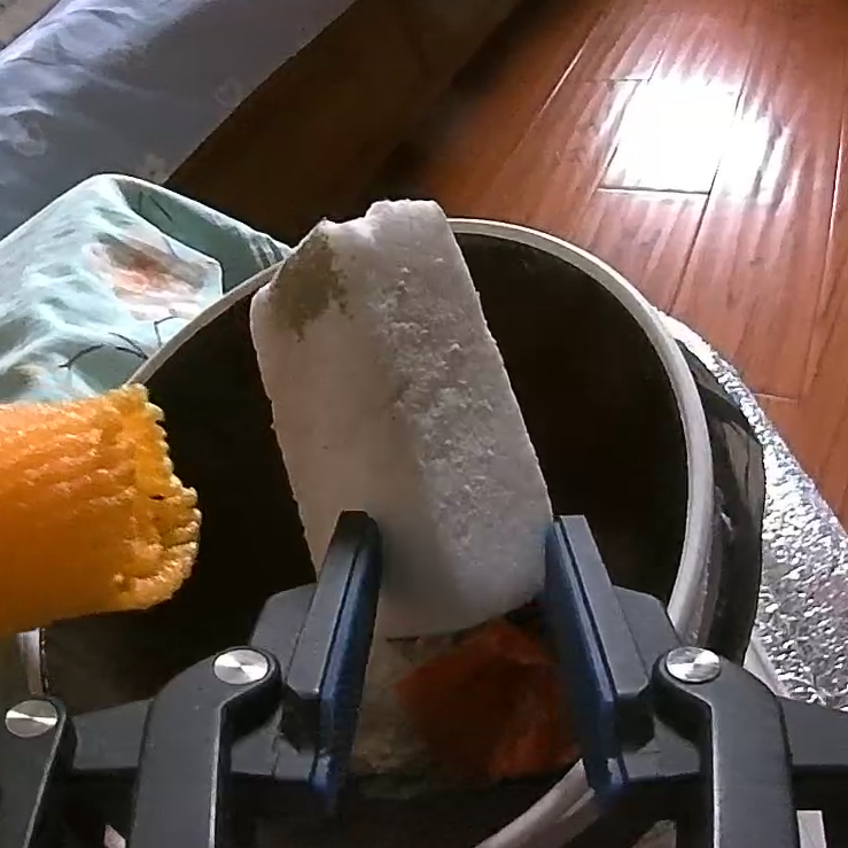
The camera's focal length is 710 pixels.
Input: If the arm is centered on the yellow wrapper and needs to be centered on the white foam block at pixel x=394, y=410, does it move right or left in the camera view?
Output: right
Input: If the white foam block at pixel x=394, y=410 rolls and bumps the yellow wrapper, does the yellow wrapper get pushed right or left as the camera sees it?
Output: left
